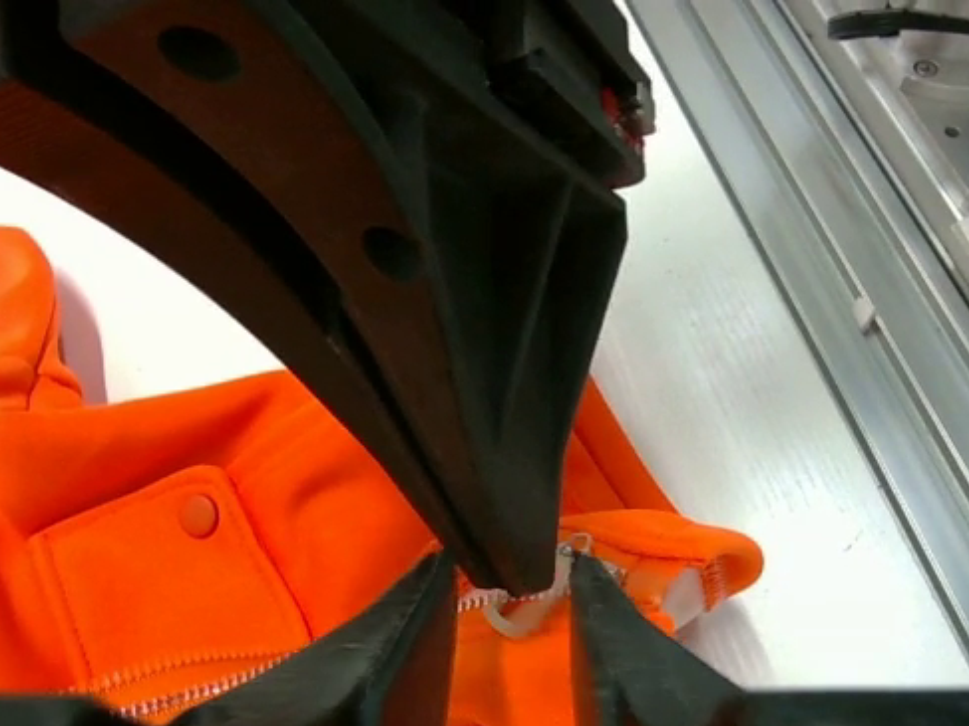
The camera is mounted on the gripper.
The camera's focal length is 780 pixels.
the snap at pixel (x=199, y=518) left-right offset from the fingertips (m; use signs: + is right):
-0.114
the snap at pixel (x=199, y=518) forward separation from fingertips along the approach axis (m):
0.084
